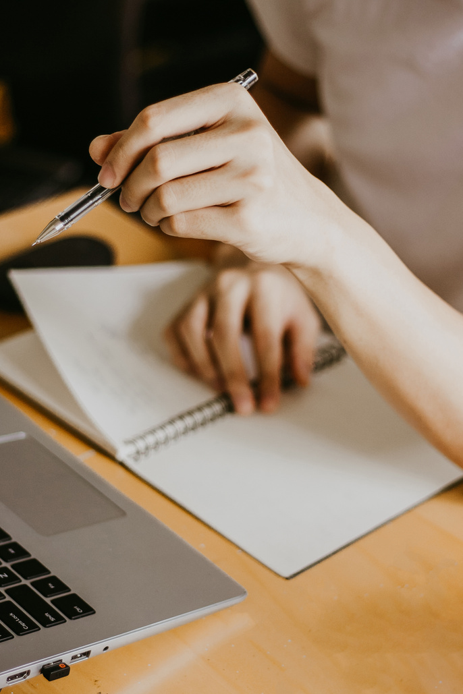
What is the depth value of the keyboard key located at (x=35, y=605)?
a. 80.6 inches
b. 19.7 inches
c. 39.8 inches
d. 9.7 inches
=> b.
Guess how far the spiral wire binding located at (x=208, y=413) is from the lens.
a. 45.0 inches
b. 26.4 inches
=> b.
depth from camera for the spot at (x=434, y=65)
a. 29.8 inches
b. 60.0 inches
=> a.
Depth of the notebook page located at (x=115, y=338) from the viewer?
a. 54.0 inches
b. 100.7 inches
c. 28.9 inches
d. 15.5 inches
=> c.
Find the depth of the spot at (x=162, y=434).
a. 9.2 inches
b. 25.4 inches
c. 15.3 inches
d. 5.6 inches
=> b.
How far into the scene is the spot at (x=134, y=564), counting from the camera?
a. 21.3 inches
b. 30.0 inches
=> a.
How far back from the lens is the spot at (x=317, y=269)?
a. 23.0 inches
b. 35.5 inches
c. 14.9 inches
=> a.
